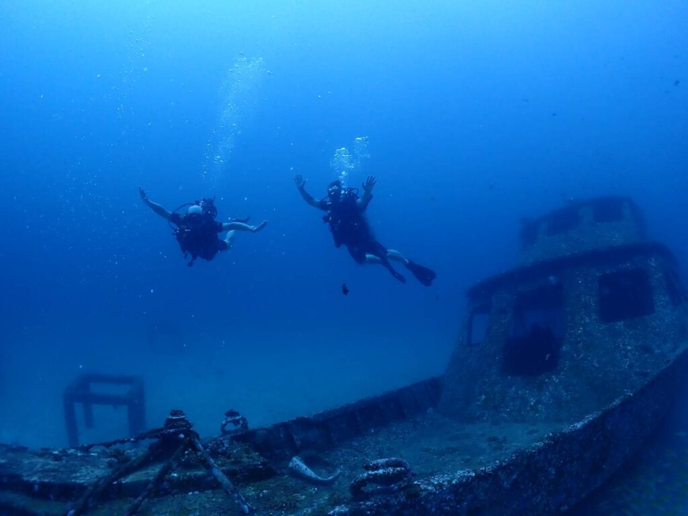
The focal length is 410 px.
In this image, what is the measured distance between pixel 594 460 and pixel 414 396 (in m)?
3.81

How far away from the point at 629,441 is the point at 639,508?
0.80 meters

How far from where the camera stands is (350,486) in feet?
10.5

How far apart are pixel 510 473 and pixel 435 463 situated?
1846mm

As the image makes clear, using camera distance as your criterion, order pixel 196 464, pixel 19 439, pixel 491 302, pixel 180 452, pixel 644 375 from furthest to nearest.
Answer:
pixel 19 439 > pixel 491 302 > pixel 644 375 > pixel 196 464 > pixel 180 452

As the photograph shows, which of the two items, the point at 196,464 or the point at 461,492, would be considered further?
the point at 196,464

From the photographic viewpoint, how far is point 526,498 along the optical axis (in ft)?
12.3

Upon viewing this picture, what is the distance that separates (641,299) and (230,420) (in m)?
9.18

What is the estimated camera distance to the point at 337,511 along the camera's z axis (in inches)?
115

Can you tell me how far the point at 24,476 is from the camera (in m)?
3.54

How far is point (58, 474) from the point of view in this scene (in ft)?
11.7

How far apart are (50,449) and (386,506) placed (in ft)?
11.6

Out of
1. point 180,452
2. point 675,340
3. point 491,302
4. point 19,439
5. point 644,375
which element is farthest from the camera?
point 19,439

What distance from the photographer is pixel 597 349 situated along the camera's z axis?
6.89 meters

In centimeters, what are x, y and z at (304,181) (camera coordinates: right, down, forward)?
(-108, -209, 1122)

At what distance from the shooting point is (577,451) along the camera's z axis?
13.7 feet

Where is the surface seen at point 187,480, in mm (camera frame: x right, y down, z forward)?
(-1329, 1890, 3479)

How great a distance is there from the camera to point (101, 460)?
4027 millimetres

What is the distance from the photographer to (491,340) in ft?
26.6

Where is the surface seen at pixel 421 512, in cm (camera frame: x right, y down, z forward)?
(59, 193, 309)

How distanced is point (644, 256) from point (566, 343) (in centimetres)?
319

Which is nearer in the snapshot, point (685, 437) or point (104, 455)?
point (104, 455)

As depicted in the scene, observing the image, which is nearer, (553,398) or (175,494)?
(175,494)
